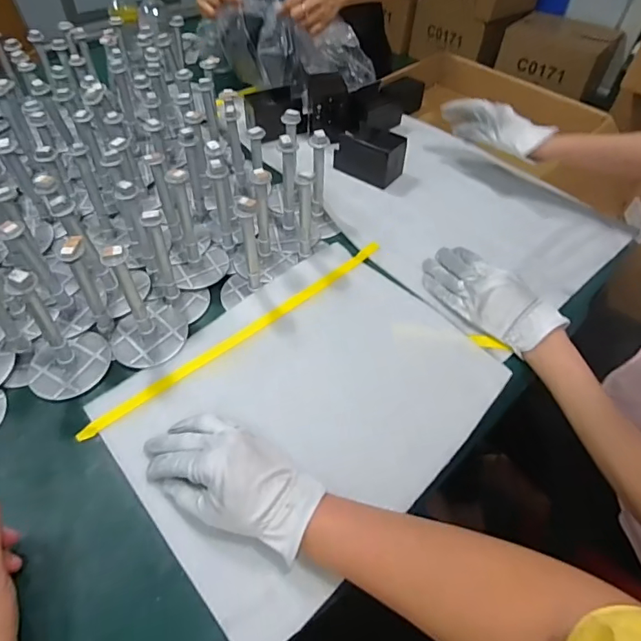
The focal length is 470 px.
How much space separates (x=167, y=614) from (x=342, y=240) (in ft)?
1.64

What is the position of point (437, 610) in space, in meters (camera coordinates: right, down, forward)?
(0.088, 0.218, 0.389)

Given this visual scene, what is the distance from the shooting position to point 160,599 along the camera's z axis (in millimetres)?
428

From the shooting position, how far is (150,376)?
55.9cm

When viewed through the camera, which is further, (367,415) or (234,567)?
(367,415)

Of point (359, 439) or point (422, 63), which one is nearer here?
point (359, 439)

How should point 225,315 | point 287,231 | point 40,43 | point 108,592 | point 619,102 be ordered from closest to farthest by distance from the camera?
point 108,592 → point 225,315 → point 287,231 → point 40,43 → point 619,102

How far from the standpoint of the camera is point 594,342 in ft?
2.40

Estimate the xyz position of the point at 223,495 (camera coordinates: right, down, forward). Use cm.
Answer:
(-8.6, 15.1, 42.5)

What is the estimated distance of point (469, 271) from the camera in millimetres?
628

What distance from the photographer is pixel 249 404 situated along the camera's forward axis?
54.3 cm

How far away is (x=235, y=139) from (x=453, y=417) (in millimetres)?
519

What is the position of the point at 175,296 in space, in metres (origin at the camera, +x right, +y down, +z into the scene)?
(-0.196, -0.034, 0.617)

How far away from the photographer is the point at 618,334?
2.493 ft

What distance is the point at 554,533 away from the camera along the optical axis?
812 mm

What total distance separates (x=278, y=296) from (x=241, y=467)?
10.08 inches

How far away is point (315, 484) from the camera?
0.46 meters

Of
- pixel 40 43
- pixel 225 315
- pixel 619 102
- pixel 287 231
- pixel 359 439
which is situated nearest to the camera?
pixel 359 439

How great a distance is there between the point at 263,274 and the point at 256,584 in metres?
0.37

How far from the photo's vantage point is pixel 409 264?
0.68m

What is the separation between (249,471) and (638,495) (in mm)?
360

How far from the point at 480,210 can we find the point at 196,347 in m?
0.51

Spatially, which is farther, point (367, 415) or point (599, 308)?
point (599, 308)
